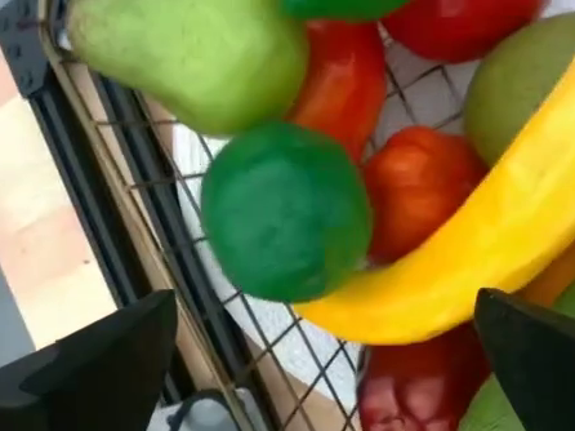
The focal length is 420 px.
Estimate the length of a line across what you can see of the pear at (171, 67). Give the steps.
Actual size: about 8.2 cm
Edges: (92, 67), (306, 67)
Apparent size = 306 - 92 = 214 px
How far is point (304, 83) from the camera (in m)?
0.18
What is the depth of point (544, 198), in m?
0.12
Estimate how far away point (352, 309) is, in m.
0.17
